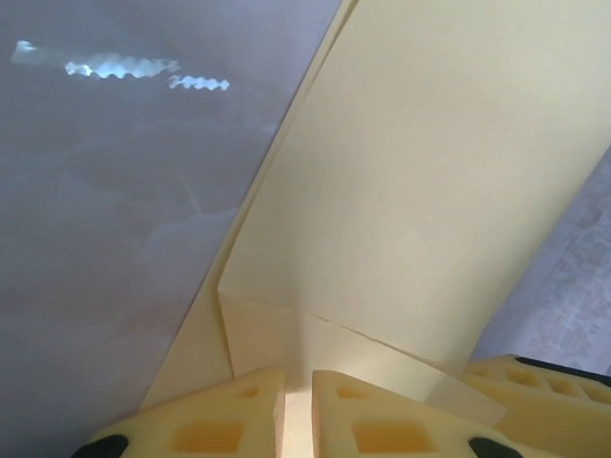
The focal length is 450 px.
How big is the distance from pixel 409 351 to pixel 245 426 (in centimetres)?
5.5

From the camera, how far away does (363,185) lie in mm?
85

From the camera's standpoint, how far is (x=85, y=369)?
0.06m

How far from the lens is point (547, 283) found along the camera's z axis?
19.8cm

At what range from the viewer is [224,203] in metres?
0.07

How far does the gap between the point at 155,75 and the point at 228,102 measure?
1.1 cm

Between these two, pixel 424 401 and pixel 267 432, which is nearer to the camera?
pixel 267 432

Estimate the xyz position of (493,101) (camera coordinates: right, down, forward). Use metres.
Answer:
(0.041, -0.028, 0.099)

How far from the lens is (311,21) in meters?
0.06

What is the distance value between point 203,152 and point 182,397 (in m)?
0.04

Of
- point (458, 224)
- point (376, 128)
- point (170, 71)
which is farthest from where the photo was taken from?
point (458, 224)

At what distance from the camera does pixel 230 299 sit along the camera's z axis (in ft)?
0.24

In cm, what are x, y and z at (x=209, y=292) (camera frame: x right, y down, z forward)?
(-1.5, 1.0, 7.2)

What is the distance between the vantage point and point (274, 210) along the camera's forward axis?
74 mm

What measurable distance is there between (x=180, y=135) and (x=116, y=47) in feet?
0.04

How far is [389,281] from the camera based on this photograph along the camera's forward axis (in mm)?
97

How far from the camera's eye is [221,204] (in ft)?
0.22

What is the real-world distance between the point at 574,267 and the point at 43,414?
227mm

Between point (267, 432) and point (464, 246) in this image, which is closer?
point (267, 432)

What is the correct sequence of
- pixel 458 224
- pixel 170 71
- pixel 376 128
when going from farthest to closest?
pixel 458 224, pixel 376 128, pixel 170 71

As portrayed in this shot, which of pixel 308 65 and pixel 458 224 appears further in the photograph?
pixel 458 224

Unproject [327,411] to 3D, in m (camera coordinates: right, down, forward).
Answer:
(0.003, 0.029, 0.072)

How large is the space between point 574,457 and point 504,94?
0.10 m
